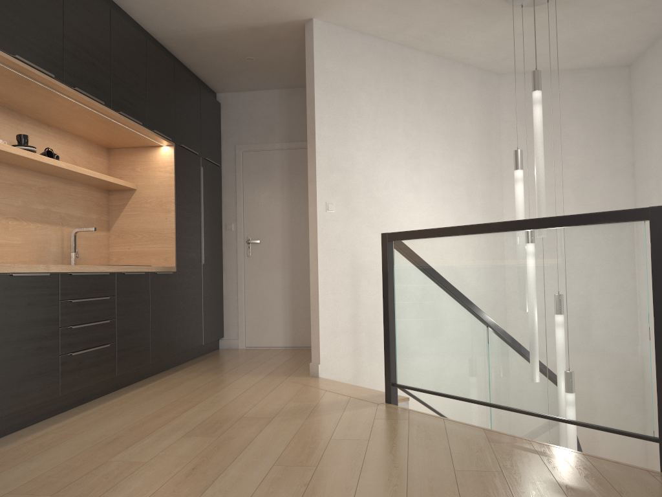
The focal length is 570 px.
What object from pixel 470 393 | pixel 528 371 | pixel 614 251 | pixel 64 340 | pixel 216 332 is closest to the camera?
pixel 614 251

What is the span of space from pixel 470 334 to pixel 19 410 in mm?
2303

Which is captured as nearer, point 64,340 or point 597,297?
point 597,297

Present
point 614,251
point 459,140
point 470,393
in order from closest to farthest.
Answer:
point 614,251, point 470,393, point 459,140

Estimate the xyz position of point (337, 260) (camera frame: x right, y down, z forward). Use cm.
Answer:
(5, 9, 438)

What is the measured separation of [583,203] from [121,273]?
167 inches

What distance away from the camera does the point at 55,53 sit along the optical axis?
10.7ft

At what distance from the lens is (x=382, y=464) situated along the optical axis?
231cm

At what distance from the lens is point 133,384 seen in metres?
4.13

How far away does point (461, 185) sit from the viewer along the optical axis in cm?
529

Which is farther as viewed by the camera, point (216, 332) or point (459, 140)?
point (216, 332)

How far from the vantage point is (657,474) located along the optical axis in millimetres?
2133

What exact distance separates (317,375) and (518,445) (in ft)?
6.45

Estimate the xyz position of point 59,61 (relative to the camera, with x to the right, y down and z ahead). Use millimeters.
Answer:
(-1555, -1073, 3287)

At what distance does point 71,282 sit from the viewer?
334 cm

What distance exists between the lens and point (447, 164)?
17.0ft

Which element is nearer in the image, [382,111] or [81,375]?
[81,375]

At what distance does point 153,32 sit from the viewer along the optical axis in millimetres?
4545

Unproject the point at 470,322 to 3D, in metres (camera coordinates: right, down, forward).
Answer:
(0.71, 0.38, 2.91)

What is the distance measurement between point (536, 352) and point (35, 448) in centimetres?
233

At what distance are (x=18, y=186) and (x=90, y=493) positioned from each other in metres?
2.46

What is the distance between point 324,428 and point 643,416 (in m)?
1.41

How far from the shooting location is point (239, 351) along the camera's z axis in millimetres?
5728
